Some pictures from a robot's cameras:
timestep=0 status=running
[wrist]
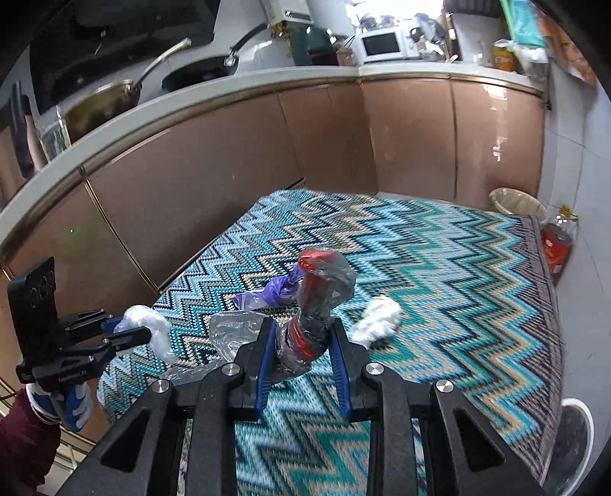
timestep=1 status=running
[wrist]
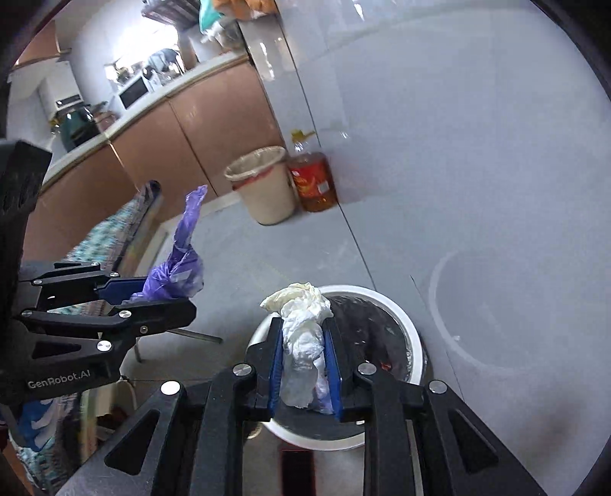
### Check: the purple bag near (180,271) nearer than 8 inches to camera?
yes

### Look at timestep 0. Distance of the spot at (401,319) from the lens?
approximately 9.2 inches

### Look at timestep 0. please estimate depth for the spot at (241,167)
approximately 22.4 inches

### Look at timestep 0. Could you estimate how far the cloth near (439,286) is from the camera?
approximately 9.7 inches

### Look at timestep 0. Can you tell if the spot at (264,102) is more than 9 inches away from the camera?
yes

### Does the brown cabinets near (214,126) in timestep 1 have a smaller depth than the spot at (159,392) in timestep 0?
no

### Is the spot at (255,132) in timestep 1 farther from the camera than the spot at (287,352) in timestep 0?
yes

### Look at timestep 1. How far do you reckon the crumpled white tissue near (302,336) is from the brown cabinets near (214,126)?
approximately 46.7 inches

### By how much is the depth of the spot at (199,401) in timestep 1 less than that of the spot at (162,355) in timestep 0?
4.7 inches

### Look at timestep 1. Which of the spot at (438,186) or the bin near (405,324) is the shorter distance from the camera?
the spot at (438,186)

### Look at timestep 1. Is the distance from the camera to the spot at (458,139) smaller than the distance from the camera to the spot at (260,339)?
yes

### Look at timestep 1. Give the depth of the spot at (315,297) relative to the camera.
approximately 5.3 inches

